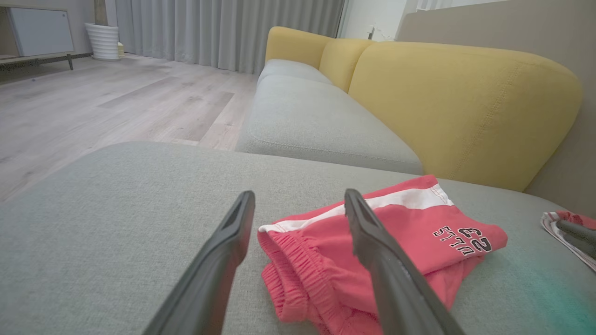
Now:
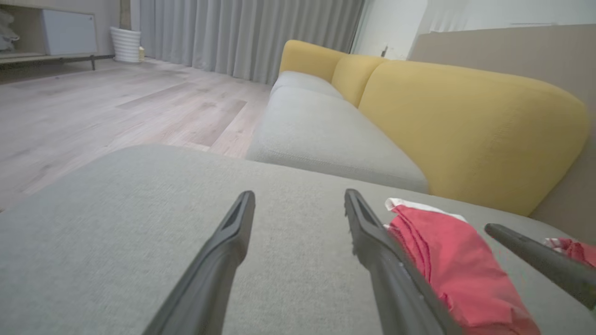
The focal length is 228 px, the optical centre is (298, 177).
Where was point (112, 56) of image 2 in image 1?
[90, 54]
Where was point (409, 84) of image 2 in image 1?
[398, 65]
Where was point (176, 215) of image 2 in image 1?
[161, 214]
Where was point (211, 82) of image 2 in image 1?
[196, 75]
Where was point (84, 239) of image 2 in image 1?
[62, 247]
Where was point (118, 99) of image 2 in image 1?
[100, 98]
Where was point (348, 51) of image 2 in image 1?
[334, 35]
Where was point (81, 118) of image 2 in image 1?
[62, 121]
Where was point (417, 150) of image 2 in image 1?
[410, 132]
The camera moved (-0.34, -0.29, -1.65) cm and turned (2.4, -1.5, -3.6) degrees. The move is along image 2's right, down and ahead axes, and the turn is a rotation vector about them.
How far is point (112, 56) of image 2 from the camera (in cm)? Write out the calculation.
Match in image 1: (90, 54)
Lens distortion: too large to triangulate
Depth by eye ~ 260.9 cm
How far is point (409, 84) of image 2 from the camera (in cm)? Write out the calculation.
Match in image 1: (398, 65)
Lens distortion: small
Without the rotation = (398, 65) rotated by (-2.4, 1.5, 3.6) degrees = (410, 82)
Disparity in y = 82 - 84 = -2 px, too small to triangulate
Depth by eye ~ 100.9 cm
